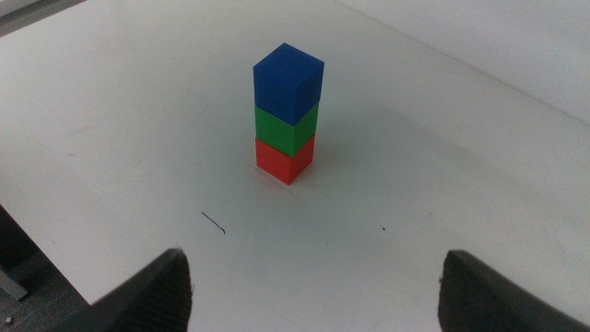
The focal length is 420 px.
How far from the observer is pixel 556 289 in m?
0.44

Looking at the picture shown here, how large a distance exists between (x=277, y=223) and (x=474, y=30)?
0.43 m

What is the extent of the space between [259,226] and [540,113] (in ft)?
1.48

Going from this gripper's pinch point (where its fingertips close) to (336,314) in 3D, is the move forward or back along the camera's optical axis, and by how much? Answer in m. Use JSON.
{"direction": "forward", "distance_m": 0.287}

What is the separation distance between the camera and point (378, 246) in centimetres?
45.4

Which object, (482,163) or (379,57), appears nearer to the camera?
(482,163)

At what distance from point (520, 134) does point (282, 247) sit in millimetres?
379

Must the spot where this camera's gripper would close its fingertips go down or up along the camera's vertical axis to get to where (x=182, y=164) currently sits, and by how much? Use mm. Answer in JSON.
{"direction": "up", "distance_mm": 32}

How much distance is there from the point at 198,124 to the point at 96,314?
1.584ft

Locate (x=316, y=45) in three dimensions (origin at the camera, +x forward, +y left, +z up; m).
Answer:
(0.676, -0.035, 0.193)

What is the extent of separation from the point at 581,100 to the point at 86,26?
2.479ft

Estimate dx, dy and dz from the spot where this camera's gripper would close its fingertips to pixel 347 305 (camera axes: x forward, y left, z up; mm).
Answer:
(293, -44, -107)

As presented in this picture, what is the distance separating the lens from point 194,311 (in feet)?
1.31

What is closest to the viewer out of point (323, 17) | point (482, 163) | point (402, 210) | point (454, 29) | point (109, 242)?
point (109, 242)

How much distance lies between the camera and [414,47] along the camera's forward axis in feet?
2.28

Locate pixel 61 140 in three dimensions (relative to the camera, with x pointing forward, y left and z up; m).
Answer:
(0.524, 0.292, 0.031)

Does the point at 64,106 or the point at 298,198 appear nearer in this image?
the point at 298,198

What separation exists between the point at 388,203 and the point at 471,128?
191 millimetres

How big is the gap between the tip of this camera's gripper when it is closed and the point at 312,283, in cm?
31.8

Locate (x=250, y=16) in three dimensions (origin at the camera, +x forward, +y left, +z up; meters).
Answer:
(0.713, 0.077, 0.254)

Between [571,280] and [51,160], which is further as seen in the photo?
[51,160]

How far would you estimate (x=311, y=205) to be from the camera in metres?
0.48

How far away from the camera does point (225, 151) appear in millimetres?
523

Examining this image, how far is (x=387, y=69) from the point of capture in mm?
654

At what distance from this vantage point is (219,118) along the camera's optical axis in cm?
55.6

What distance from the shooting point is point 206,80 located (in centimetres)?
60.4

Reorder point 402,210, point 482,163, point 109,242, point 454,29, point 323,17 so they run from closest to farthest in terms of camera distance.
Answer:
point 109,242 → point 402,210 → point 482,163 → point 454,29 → point 323,17
